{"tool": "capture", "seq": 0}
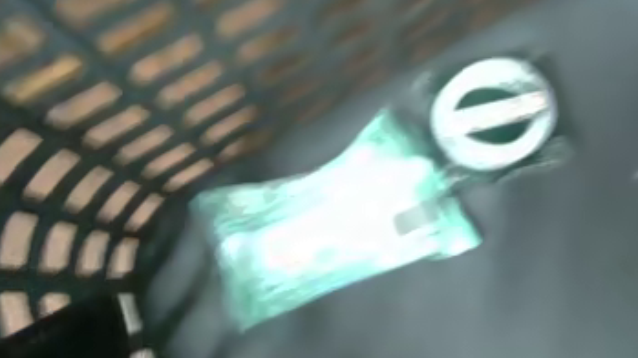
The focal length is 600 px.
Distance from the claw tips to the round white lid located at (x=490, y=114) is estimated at 220 mm.
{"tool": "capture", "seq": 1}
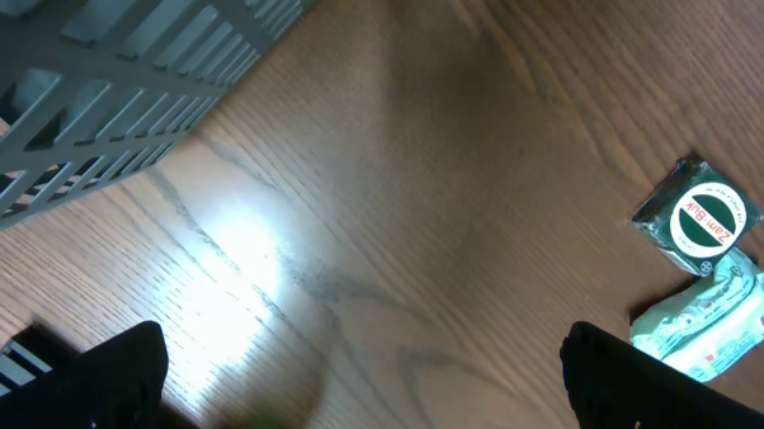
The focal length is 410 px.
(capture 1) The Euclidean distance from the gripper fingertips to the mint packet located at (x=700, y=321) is 332 mm.
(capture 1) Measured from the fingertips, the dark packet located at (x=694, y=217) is 316 mm away.
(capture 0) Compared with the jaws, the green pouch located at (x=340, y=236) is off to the left.
